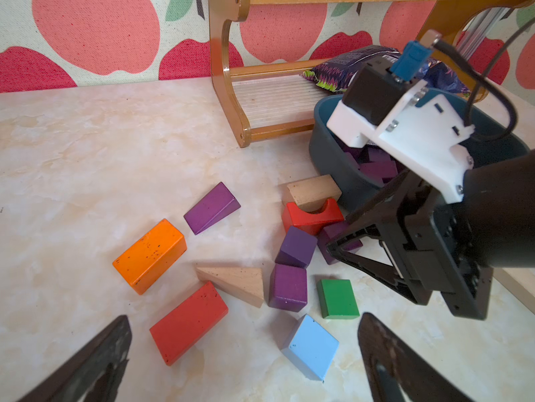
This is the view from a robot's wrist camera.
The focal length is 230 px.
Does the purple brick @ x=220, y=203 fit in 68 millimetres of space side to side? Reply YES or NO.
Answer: YES
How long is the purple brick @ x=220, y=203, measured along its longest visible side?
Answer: approximately 58 millimetres
